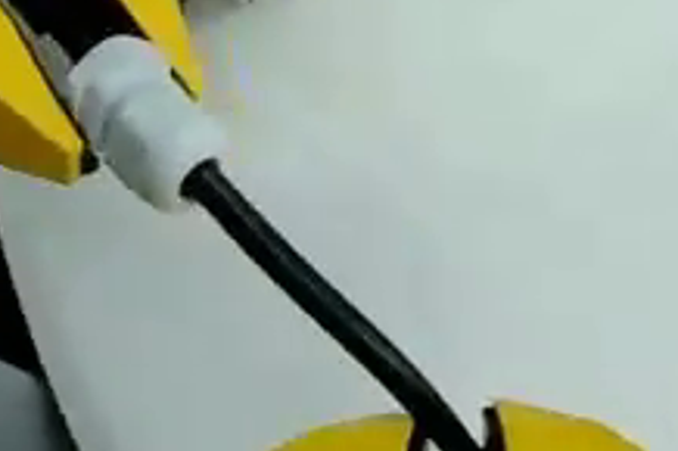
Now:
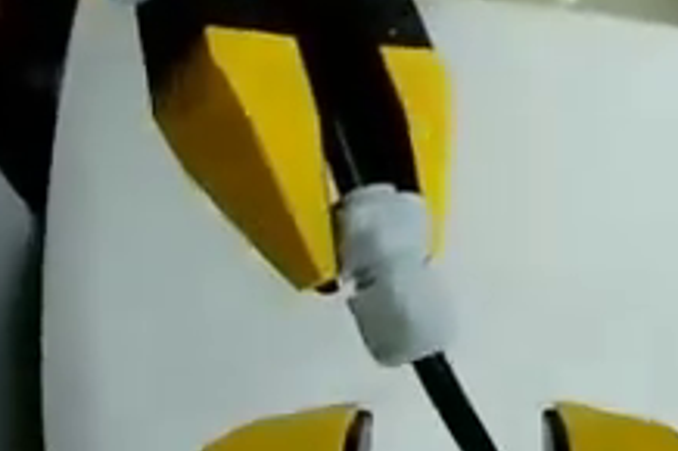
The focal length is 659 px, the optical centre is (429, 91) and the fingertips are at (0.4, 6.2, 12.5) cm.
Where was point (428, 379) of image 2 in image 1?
[212, 204]
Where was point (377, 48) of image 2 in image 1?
out of view
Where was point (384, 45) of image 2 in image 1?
out of view
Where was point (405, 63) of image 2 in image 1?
out of view
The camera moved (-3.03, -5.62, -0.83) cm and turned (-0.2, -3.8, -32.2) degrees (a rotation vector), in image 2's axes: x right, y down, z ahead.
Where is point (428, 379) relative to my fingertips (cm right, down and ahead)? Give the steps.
Same point in image 1: (212, 204)
Lens distortion: large, but it has little effect on this depth
Without the rotation = (212, 204) rotated by (0.2, 3.8, 32.2) degrees = (232, 81)
Shift in y = 81 − 379 = -298 px
Pixels from centre = 81 − 91 = -10 px
Depth = (focal length × move down − pixels from centre × move ahead) ÷ shift = (659 × (-5.62) − (-10) × (-0.83)) ÷ (-298) = (-3703.58 − 8.3) ÷ (-298) = -3711.88 ÷ (-298) = 12.5 cm
Right of the camera ≈ 0.0 cm
Down from the camera ≈ 5.8 cm
From the fingertips = (right, down, depth) − fingertips = (0.0, 5.8, 12.5) − (0.4, 6.2, 12.5) = (-0.4, -0.4, 0.0) cm
Between the fingers? yes
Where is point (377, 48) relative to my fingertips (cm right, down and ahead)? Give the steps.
Same point in image 1: out of view, so can't triangulate
Depth ≈ 14.5 cm
Right of the camera = (x − centre x) × depth ÷ focal length = (377 − 429) × 14.5 ÷ 659 = -1.1 cm
Down from the camera = (y − centre y) × depth ÷ focal length = (48 − 91) × 14.5 ÷ 659 = -0.9 cm
From the fingertips = (right, down, depth) − fingertips = (-1.1, -0.9, 14.5) − (0.4, 6.2, 12.5) = (-1.5, -7.1, 2.0) cm
Between the fingers? no
